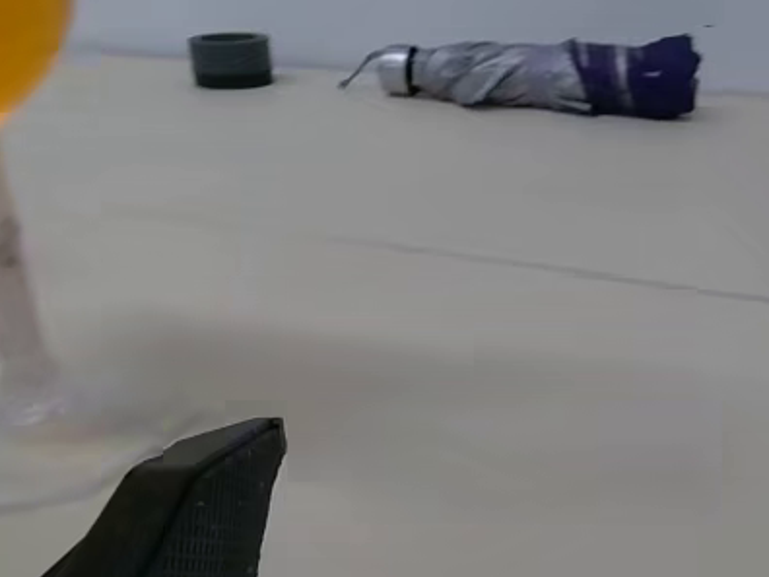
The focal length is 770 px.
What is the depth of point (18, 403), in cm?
21.8
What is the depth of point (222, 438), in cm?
9.0
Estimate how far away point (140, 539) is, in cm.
6.7
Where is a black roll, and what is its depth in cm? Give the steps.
Pixel: (230, 59)
Endpoints: (191, 60), (270, 60)
Apparent span = 270 - 191 = 79 px
Actual span: about 6.4 cm
Distance = focal length * actual span / apparent span = 770 * 6.4 / 79 = 62.4 cm
